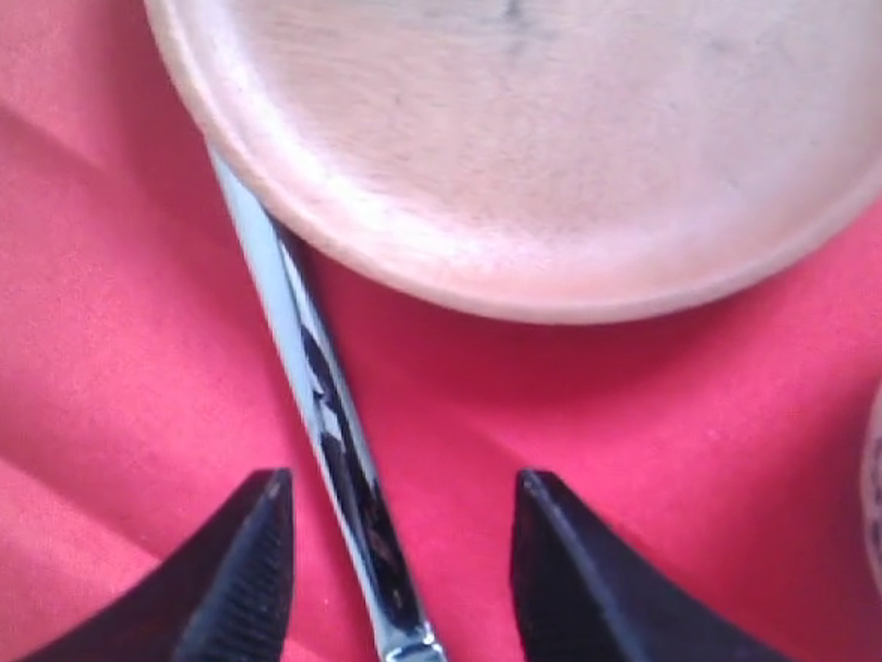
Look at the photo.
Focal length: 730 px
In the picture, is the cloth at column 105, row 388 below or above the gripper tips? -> Above
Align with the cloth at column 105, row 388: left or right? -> Left
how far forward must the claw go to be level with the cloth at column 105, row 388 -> 0.027 meters
